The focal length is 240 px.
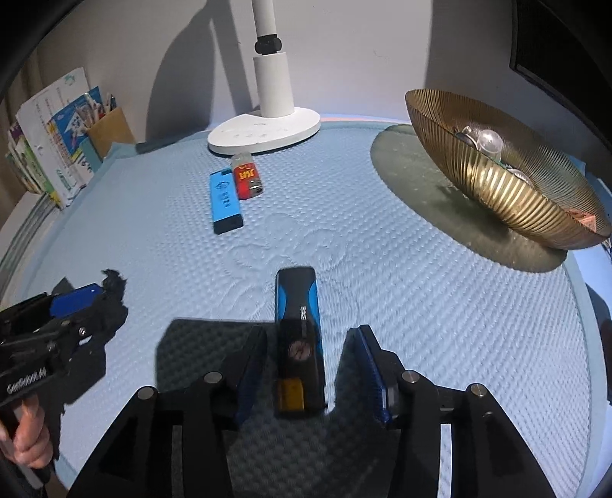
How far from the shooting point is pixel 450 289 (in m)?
0.13

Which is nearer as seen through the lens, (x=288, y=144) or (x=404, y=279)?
(x=404, y=279)

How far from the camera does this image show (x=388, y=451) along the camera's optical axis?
0.08 m

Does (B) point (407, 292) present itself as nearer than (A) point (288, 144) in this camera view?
Yes

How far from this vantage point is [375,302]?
5.17 inches

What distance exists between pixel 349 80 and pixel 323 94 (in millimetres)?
50

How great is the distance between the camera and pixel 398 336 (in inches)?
4.65

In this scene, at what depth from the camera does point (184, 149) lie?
0.924 feet

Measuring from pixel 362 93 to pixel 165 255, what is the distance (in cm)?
35.6

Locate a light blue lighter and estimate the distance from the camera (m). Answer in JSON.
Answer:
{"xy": [225, 201], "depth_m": 0.178}

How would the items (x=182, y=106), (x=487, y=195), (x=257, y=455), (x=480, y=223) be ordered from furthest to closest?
(x=182, y=106) → (x=480, y=223) → (x=487, y=195) → (x=257, y=455)

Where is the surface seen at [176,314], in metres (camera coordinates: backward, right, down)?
(-0.135, -0.087, 0.029)

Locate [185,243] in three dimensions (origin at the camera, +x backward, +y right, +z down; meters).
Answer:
(-0.171, -0.099, -0.022)

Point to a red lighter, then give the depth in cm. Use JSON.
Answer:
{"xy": [247, 179], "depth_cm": 19.5}

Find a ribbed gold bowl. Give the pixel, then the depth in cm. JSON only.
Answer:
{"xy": [497, 184], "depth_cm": 10.7}

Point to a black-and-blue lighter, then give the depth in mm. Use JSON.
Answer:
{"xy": [300, 336], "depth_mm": 111}

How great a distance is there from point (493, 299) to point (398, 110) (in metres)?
0.33

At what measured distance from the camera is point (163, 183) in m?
0.23

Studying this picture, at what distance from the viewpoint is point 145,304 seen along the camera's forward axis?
5.54 inches

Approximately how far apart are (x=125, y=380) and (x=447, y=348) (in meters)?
0.20

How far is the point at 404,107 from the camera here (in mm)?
293
